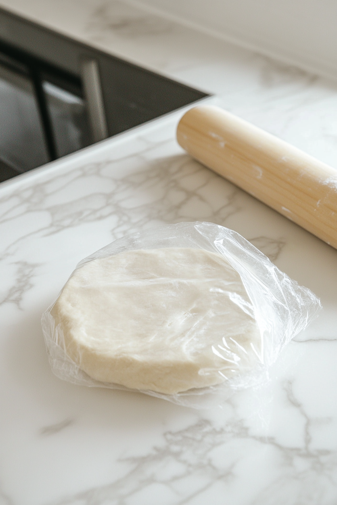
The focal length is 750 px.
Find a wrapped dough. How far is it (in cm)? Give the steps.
Pixel: (173, 313)
Endpoints: (44, 327), (315, 297)
Apparent size = √((315 - 44)² + (327 - 297)²) = 273 px
Physical size ≈ 22.8 cm
Depth = focal length × physical size / apparent size = 750 × 22.8 / 273 = 62.6 cm
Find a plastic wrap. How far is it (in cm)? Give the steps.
Pixel: (207, 327)
Endpoints: (44, 331), (319, 301)
Apparent size = √((319 - 44)² + (331 - 301)²) = 277 px
Physical size ≈ 23.2 cm
Depth = focal length × physical size / apparent size = 750 × 23.2 / 277 = 62.8 cm
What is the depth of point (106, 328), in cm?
61.9
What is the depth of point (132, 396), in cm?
61.3
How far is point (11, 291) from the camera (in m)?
0.705
